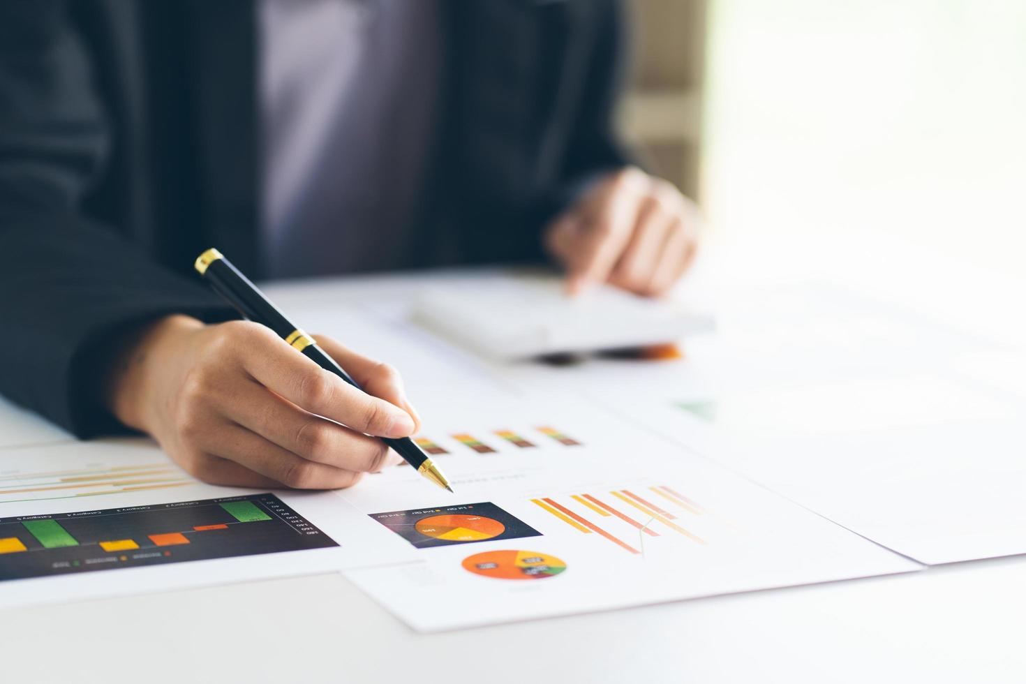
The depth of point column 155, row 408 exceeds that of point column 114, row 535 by 8.7 centimetres.
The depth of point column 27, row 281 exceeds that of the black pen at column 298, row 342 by 10.3 centimetres.
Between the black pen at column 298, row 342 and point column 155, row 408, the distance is 6.7 centimetres.
